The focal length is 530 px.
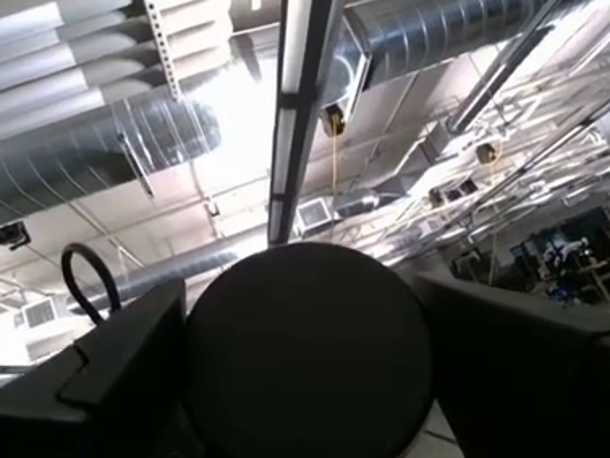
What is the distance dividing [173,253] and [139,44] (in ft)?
11.870

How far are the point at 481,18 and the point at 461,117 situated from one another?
214.5 centimetres

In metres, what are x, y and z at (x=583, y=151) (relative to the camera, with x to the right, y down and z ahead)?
(2.917, -0.825, 5.779)

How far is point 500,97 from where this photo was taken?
5.325 metres

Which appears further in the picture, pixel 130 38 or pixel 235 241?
pixel 235 241

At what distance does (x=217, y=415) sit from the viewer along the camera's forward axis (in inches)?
3.50

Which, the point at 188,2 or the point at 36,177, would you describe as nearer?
the point at 188,2

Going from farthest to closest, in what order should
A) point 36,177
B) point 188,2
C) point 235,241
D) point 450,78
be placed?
1. point 235,241
2. point 450,78
3. point 36,177
4. point 188,2

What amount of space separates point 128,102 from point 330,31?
4.266 feet

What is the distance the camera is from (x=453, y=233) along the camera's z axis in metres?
6.321

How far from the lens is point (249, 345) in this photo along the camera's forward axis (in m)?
0.095

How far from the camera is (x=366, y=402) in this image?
9.0cm

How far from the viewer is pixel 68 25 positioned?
6.689 feet

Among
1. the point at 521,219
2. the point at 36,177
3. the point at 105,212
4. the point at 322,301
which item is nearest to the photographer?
the point at 322,301

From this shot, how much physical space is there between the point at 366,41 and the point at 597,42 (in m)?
2.964

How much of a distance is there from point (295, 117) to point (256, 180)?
105.31 inches

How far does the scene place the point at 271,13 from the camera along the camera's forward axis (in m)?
2.513

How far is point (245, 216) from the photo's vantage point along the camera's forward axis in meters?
5.466

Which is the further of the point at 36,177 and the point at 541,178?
the point at 541,178

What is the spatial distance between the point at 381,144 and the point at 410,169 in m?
0.647

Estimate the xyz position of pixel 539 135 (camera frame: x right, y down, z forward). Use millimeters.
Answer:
(2477, -1004, 5785)

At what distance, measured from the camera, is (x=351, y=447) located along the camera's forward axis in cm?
8.7

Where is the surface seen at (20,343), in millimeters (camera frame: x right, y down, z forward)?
(-2853, 1155, 5041)
